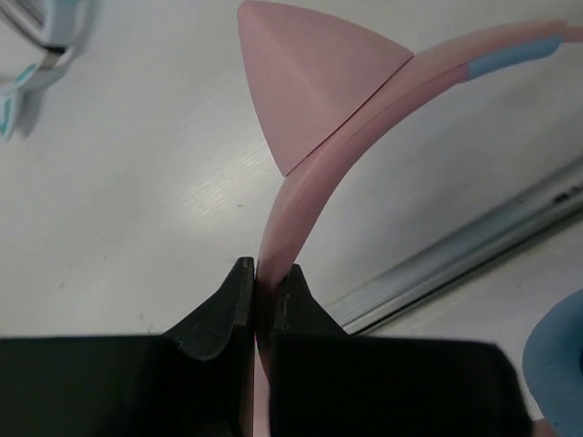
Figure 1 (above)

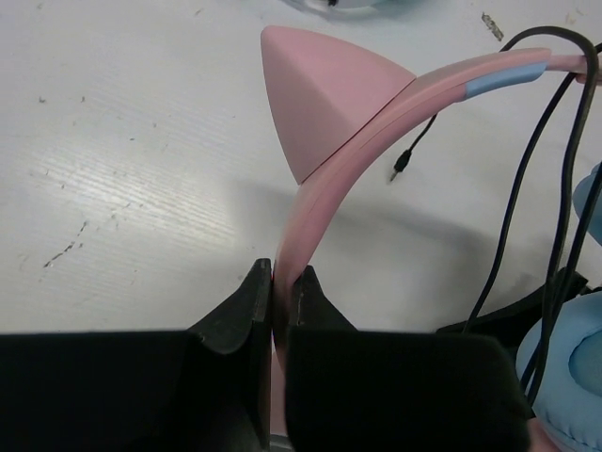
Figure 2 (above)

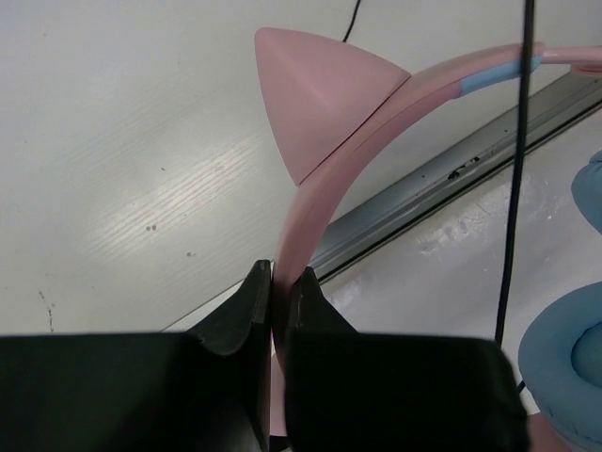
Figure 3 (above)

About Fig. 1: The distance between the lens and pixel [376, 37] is 4 in.
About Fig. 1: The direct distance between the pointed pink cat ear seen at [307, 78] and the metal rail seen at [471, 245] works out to 11 in.
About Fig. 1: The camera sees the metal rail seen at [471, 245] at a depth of 13 in.
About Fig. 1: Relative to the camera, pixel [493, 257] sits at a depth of 13 in.
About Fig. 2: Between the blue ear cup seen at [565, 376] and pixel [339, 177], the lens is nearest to pixel [339, 177].
